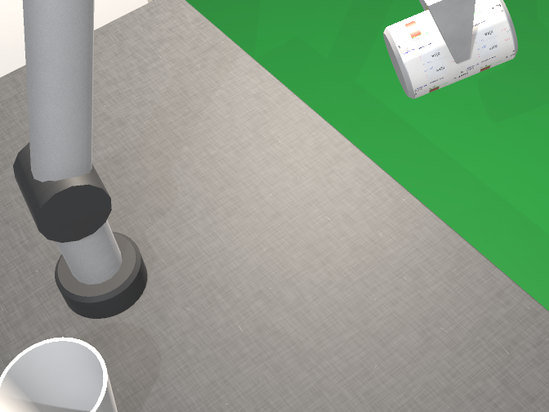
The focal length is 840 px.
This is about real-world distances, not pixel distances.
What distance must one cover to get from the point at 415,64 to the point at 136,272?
1.054 ft

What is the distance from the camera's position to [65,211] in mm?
669

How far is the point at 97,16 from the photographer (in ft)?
3.965

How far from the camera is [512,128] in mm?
2133

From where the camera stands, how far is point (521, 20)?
2395 millimetres

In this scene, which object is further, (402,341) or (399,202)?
(399,202)

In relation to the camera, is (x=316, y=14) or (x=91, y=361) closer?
(x=91, y=361)

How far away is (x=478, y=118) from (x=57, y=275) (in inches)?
63.00

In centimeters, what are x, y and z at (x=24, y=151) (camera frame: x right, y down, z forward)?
(-20.4, -4.4, 69.0)

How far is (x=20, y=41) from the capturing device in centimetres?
115.7

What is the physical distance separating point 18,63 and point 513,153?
4.311 feet

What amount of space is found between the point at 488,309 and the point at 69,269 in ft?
1.239

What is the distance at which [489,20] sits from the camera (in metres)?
0.767

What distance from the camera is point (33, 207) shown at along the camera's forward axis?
2.181 feet

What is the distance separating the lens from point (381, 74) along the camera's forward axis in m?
2.313

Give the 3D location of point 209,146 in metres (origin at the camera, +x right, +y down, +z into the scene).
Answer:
(-0.070, -0.064, 0.908)

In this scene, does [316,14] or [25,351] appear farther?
[316,14]

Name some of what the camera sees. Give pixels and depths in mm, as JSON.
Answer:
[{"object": "can", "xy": [433, 56], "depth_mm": 775}]
